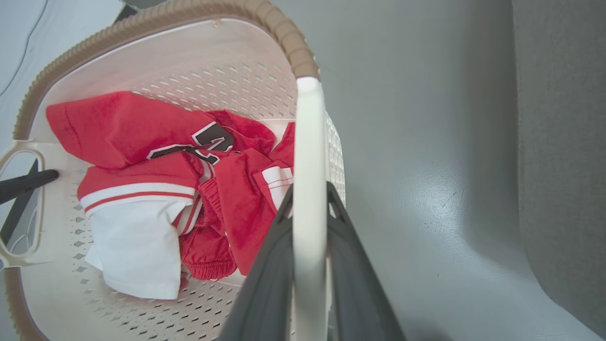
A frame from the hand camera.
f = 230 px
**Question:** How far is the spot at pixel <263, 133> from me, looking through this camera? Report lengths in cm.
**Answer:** 22.9 centimetres

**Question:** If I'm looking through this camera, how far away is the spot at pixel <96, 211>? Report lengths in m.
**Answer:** 0.192 metres

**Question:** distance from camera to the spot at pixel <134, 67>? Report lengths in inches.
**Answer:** 6.7 inches

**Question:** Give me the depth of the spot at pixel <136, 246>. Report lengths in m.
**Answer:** 0.202 metres

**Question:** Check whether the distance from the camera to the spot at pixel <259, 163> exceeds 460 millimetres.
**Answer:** no

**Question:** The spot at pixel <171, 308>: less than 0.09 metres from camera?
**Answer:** no

